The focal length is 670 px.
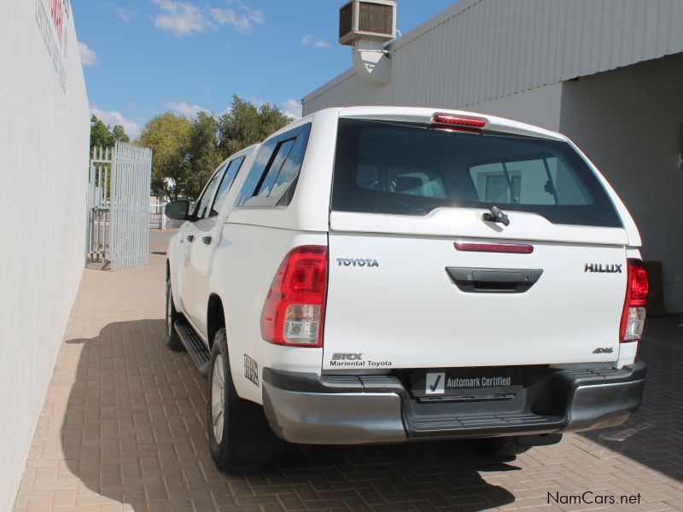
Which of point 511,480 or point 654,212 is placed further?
point 654,212

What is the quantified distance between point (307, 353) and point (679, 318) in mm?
9737

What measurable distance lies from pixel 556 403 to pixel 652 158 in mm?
8497

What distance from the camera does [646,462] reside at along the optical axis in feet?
14.7

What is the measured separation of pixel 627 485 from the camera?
161 inches

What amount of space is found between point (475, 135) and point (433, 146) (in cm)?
27

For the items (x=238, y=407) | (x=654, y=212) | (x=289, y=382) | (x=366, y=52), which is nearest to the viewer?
(x=289, y=382)

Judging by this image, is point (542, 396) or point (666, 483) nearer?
point (542, 396)

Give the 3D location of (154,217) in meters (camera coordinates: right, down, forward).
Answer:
(-14.14, -2.95, 50.47)

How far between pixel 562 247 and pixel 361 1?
12464 millimetres

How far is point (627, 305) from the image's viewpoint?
11.2 ft

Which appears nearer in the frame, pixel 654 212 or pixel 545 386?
pixel 545 386

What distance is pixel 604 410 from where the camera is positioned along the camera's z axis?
328 cm

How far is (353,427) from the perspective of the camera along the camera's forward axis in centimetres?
292

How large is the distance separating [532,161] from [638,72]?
7370 millimetres

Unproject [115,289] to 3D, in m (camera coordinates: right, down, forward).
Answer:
(-4.01, 0.60, 11.81)

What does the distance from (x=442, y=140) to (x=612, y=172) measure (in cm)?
753

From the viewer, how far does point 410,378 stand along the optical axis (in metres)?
3.12

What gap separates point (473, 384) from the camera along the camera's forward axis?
324 centimetres

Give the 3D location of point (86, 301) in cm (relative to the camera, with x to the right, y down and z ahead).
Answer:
(-397, 71, 1038)

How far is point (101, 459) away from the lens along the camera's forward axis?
161 inches

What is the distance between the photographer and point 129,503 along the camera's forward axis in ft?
11.5

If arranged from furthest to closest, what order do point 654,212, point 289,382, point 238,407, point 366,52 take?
point 366,52 > point 654,212 > point 238,407 > point 289,382
